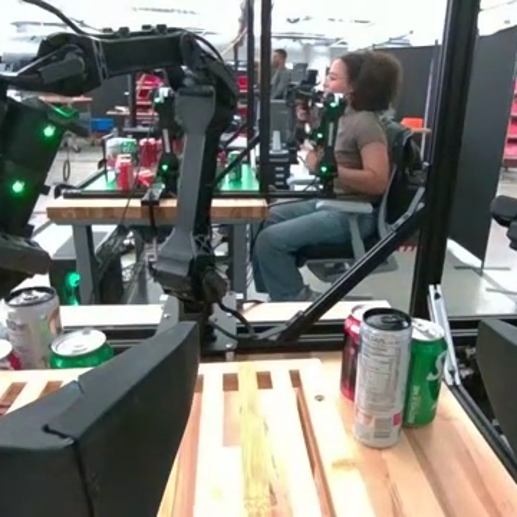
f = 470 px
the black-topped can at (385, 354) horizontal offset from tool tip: right 8.1 centimeters
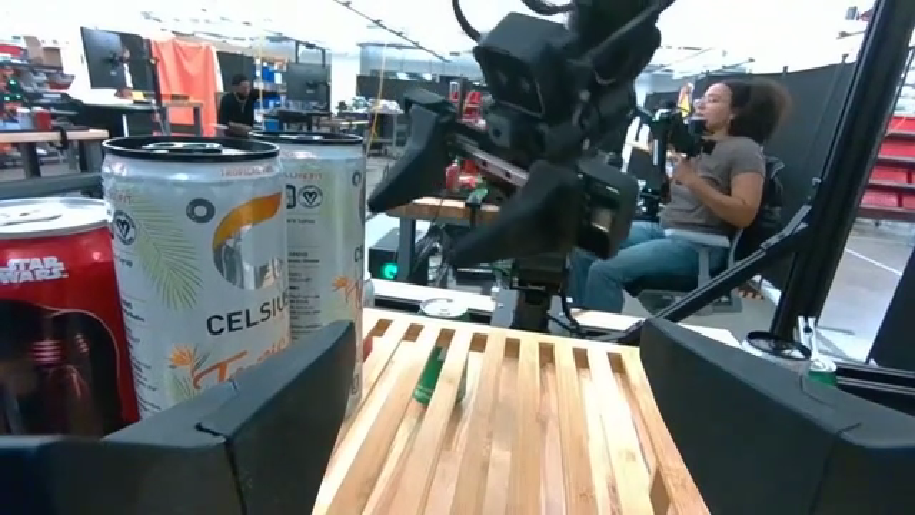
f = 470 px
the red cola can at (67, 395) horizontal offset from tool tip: left 16.2 centimeters
